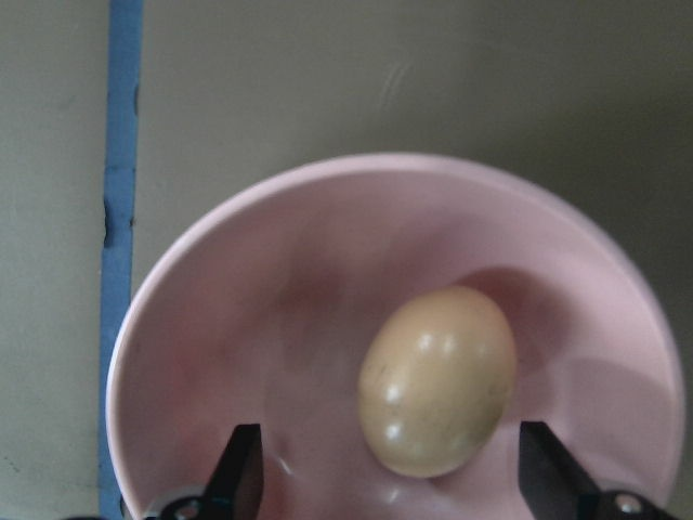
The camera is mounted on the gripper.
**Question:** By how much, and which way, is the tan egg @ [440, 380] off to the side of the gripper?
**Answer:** 1.1 cm to the right, more or less.

